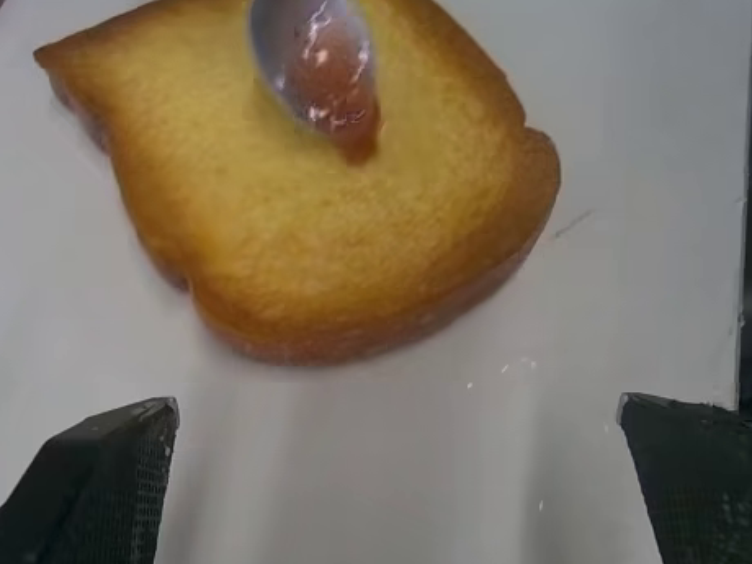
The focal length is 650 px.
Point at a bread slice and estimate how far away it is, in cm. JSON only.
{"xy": [314, 211], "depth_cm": 15.4}
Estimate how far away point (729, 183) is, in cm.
17.3
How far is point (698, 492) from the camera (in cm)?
7.9
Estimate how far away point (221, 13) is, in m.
0.19
